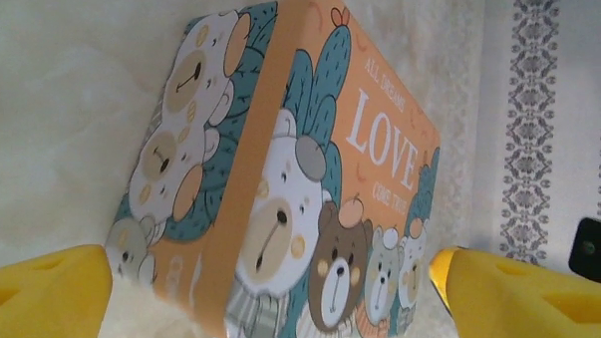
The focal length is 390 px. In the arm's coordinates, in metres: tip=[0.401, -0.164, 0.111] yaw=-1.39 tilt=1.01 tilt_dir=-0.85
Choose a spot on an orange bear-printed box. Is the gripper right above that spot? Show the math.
Orange bear-printed box: at (274, 213)
Where the gripper would land: (81, 212)
Offset right in the picture ≈ 0.025 m
Offset up in the picture ≈ 0.006 m
Picture right, in the arm's axes = (cos(yaw), sin(yaw)) = (cos(-1.39), sin(-1.39)) = (0.180, -0.984)
Picture up, in the arm's axes = (-sin(yaw), cos(yaw)) = (0.984, 0.180)
Move = offset right × picture right + offset up × picture up = 0.025 × (0.180, -0.984) + 0.006 × (0.984, 0.180) = (0.010, -0.024) m
Goal = tip + move = (0.401, -0.164) + (0.010, -0.024) = (0.411, -0.188) m
Distance to move = √(0.010² + (-0.024)²) = 0.026 m
Lined up (within 0.02 m)? 0.026 ≥ 0.02, so no
